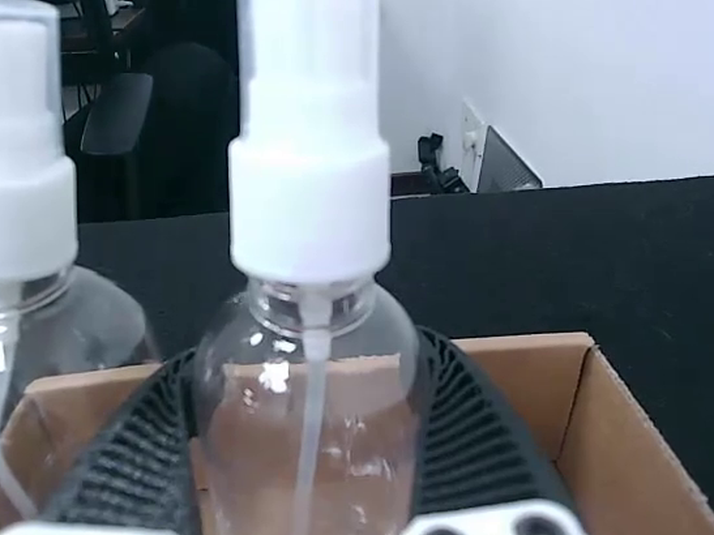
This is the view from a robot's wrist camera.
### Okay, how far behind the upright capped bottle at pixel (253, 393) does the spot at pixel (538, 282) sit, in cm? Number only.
15.5

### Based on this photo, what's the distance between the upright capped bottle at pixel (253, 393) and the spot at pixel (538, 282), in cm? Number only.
18.3

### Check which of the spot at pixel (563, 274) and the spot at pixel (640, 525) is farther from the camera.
spot at pixel (563, 274)

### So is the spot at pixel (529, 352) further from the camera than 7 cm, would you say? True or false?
true

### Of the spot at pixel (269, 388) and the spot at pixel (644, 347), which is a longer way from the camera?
spot at pixel (644, 347)

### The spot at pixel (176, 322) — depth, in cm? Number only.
24.2

